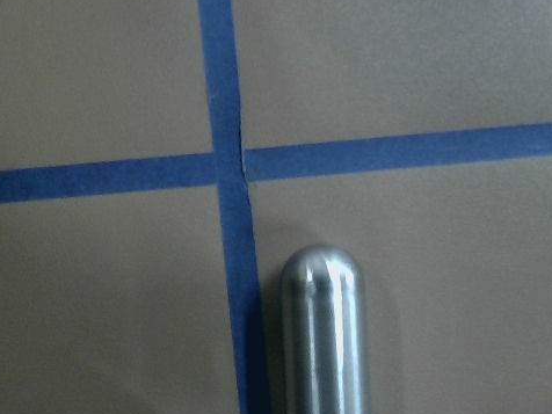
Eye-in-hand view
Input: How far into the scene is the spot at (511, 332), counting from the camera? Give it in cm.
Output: 16.1 centimetres
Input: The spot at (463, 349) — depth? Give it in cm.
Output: 16.2 centimetres
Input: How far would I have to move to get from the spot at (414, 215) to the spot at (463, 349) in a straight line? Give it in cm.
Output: 4.4 centimetres
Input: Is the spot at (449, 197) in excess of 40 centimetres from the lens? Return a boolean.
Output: false
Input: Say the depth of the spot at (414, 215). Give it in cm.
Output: 16.1 centimetres
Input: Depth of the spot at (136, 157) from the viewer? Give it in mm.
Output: 163 millimetres
